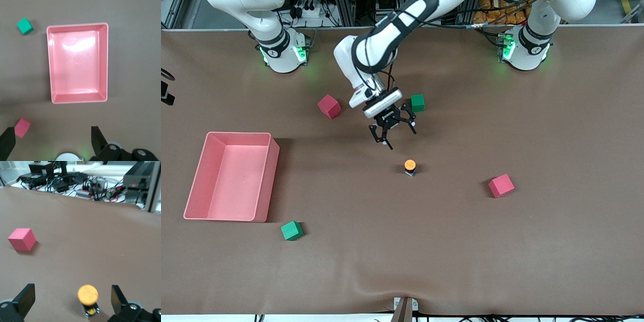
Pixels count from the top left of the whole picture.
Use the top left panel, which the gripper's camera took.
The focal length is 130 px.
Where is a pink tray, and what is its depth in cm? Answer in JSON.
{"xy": [51, 67], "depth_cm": 57.4}
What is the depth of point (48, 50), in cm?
53.6
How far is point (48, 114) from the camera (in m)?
0.690
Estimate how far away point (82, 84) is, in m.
0.653
